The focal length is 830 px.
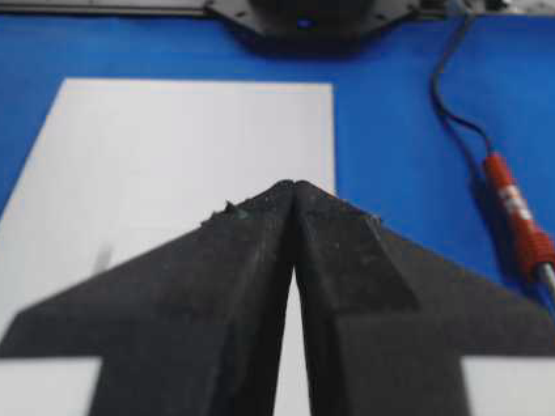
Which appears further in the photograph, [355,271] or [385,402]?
[355,271]

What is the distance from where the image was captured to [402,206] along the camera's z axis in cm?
56.7

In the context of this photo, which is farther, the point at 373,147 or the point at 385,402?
the point at 373,147

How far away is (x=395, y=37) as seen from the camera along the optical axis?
29.96 inches

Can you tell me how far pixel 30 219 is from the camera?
1.807ft

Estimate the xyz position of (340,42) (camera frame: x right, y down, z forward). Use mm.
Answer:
(56, -146, 728)

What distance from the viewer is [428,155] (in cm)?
61.5

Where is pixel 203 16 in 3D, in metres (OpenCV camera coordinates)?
(-0.070, -0.180, 0.777)

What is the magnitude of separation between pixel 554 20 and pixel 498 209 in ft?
0.90

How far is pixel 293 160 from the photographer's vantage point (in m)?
0.61

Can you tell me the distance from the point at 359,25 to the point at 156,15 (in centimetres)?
19.9

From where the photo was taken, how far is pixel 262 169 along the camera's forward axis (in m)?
0.60

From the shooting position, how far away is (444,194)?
22.70 inches

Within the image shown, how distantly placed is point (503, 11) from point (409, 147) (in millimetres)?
224

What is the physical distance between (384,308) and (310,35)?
0.65 metres

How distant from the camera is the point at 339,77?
0.70 metres

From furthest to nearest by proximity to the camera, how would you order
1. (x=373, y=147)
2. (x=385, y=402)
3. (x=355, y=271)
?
(x=373, y=147), (x=355, y=271), (x=385, y=402)
